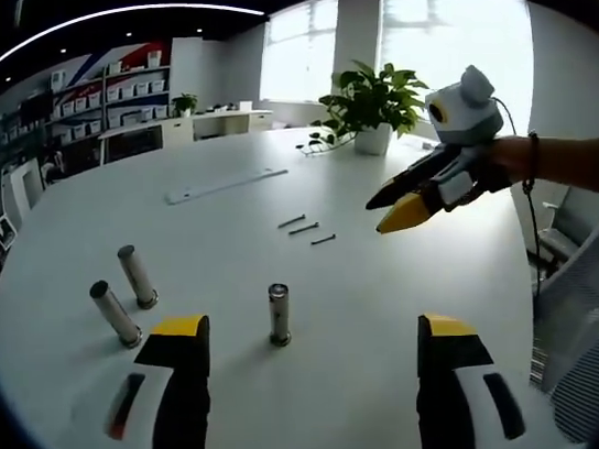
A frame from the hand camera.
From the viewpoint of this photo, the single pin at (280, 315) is 16 cm away.
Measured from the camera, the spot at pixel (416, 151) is 102 cm away.
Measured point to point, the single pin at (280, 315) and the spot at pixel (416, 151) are 114 cm apart.
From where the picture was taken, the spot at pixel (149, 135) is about 330 cm away.
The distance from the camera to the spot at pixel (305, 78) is 301 cm.
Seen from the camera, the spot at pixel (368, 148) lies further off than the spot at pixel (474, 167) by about 62 cm.
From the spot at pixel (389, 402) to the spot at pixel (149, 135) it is 453 cm.
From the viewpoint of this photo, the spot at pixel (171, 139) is 236 cm away.
